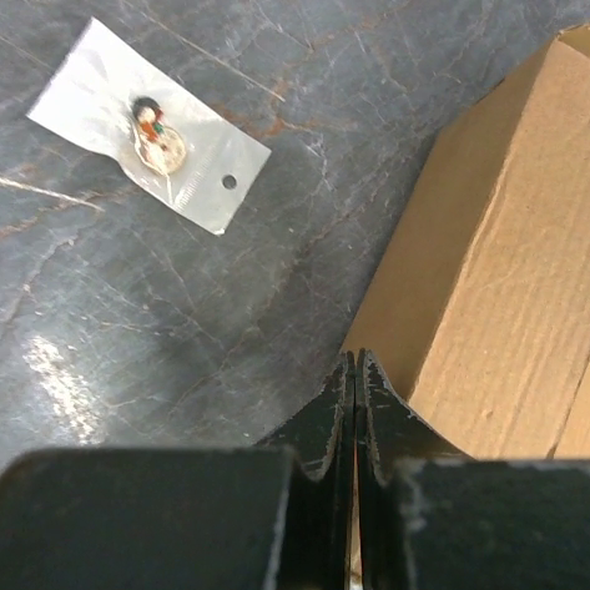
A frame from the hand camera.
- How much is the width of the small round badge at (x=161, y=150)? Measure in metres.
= 0.015
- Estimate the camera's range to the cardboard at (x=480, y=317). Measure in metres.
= 0.147
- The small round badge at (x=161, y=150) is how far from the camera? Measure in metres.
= 0.190
